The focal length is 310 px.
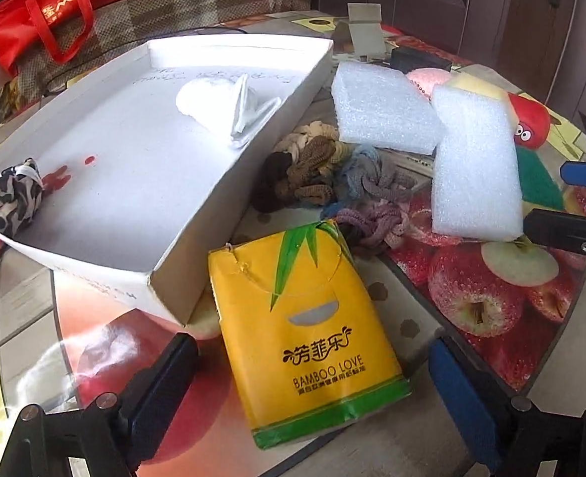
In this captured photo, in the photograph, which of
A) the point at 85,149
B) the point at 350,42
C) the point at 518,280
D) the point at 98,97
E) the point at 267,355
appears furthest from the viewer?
the point at 350,42

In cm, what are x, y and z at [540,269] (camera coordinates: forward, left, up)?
(13.7, -14.5, -1.6)

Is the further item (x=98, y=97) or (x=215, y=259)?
(x=98, y=97)

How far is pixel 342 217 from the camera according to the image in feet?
0.437

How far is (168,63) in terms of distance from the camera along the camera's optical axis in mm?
333

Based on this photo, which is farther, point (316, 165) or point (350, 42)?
point (350, 42)

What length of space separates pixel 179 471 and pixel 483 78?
49.7 centimetres

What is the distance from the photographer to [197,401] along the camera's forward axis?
0.344 feet

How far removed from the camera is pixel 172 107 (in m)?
0.252

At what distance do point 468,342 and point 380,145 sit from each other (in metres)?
0.107

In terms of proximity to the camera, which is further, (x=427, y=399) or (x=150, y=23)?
(x=150, y=23)

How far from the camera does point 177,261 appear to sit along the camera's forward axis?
0.107 metres

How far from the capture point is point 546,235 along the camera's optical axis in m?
0.116

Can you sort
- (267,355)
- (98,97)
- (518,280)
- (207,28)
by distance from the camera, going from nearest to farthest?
(267,355), (518,280), (98,97), (207,28)

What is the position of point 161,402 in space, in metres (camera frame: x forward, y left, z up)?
(0.079, 0.041, -0.049)

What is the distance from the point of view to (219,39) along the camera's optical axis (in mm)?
301

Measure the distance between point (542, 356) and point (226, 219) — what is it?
172 mm

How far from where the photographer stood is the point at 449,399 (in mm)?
82

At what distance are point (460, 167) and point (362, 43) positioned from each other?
310mm

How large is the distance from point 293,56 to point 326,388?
1.058 feet

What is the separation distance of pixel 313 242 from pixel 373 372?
51 mm

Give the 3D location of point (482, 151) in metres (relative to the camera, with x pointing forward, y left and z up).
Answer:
(0.140, -0.102, 0.049)

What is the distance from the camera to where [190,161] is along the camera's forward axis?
0.195m
